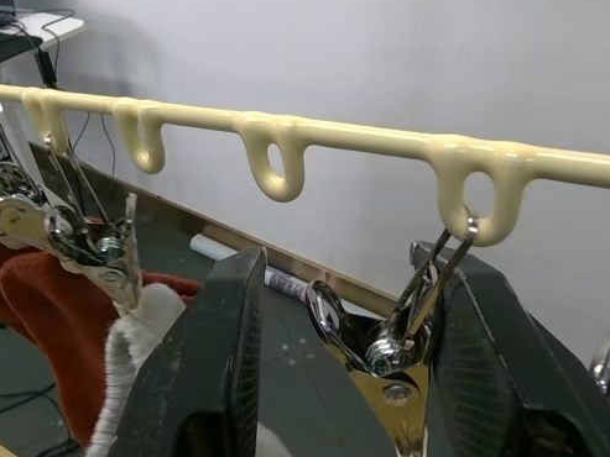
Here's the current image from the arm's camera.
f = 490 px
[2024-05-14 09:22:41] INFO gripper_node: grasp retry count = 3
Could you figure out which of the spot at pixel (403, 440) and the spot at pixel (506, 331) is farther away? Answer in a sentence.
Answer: My answer is the spot at pixel (403, 440).
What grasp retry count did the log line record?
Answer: The log line recorded a grasp retry count of 3.
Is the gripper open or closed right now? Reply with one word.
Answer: Open
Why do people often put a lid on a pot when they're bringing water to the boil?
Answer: A lid traps heat and steam, so the water boils sooner and less energy is wasted.
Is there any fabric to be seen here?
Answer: Yes, on the left.
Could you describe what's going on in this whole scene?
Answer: Two dark gripper fingers are spread around a metal clip that hangs from a loop on a cream-coloured rail. To the left, another clip holds some reddish-brown and white fabric. Behind them are a pale wall, a dark floor with a white tube-like object lying on it, and some black cables.
